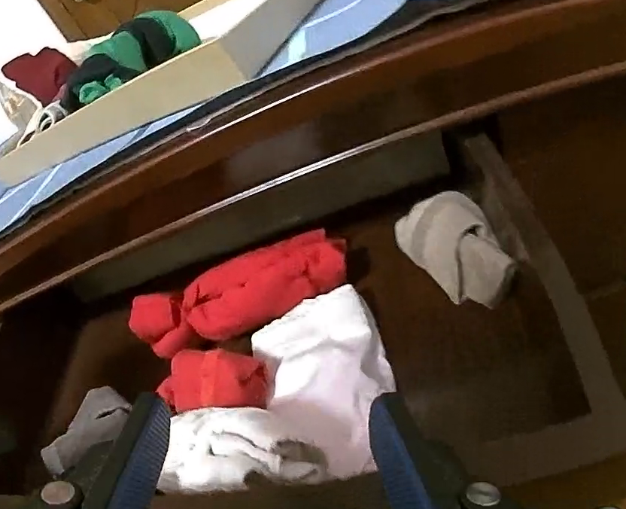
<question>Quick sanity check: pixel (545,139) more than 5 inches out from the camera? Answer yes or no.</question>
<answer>Yes.</answer>
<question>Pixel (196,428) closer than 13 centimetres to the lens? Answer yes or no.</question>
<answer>No.</answer>
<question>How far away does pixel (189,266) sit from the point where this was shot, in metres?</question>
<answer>Around 0.383 metres.</answer>
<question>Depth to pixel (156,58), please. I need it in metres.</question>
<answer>Around 0.306 metres.</answer>
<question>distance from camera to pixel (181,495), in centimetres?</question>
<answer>Around 15.0 centimetres.</answer>
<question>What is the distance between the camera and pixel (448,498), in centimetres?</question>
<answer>Around 7.5 centimetres.</answer>
